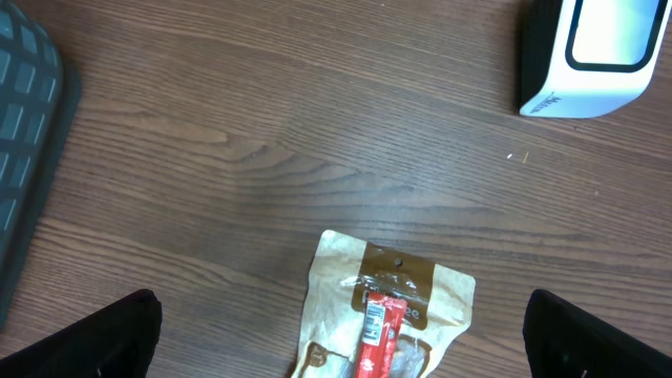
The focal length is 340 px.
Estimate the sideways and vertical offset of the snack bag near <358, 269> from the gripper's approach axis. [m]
0.019 right, 0.134 down
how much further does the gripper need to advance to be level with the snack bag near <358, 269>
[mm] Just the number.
182
